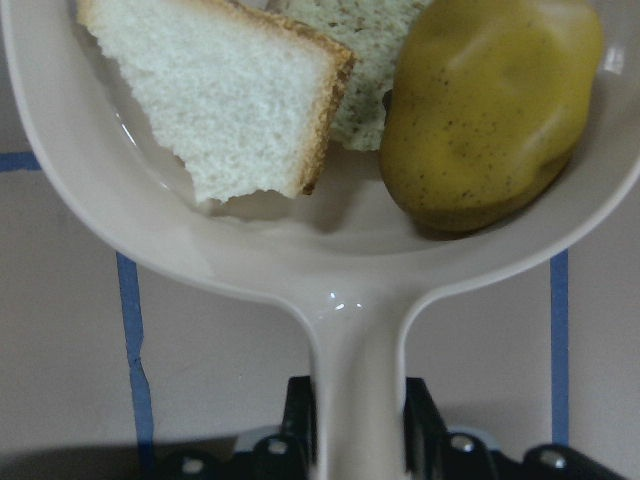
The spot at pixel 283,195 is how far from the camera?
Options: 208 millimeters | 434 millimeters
208 millimeters
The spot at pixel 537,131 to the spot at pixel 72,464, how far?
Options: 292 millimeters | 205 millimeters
292 millimeters
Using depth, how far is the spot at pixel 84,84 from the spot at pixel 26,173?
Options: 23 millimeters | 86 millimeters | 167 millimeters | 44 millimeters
86 millimeters
